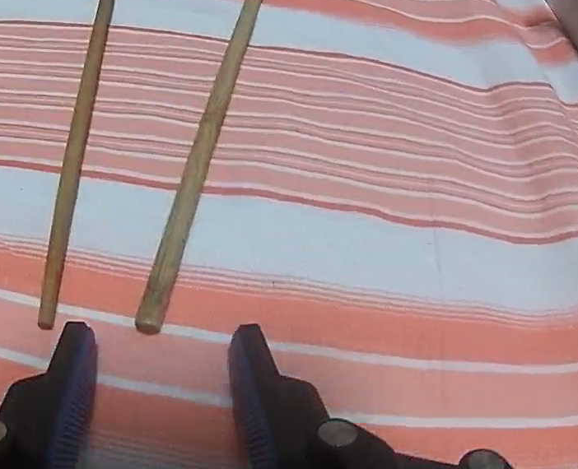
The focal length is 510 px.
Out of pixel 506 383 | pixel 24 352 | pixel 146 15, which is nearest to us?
pixel 24 352

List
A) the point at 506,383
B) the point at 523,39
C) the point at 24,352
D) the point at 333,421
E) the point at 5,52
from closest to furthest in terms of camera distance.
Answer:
the point at 333,421, the point at 24,352, the point at 506,383, the point at 5,52, the point at 523,39

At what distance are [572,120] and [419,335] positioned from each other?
13.8 centimetres

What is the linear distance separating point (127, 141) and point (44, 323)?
0.223 ft

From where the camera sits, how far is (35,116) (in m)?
0.158

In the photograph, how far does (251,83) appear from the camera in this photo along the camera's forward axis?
0.601 feet

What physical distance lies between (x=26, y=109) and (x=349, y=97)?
120 mm

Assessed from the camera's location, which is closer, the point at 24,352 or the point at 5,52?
the point at 24,352

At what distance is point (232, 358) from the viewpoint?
0.120 meters

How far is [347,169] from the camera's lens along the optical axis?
0.168 m

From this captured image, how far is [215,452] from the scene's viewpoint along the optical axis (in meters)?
0.114

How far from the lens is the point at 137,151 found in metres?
0.157

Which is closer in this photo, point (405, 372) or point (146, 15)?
point (405, 372)

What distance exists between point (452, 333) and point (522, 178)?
2.94 inches

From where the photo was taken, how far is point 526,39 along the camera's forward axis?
234 millimetres

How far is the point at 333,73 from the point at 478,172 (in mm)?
68

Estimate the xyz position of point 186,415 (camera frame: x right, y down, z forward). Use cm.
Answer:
(-2.3, 4.5, 11.7)

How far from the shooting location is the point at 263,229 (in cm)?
14.9

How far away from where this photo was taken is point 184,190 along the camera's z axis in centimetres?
15.2

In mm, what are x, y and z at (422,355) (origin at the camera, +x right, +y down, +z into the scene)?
(39, 33, 137)

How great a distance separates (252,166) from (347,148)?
0.035m

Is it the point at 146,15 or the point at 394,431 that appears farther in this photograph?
the point at 146,15

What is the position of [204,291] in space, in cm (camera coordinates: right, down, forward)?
(-2.3, 1.6, 13.5)
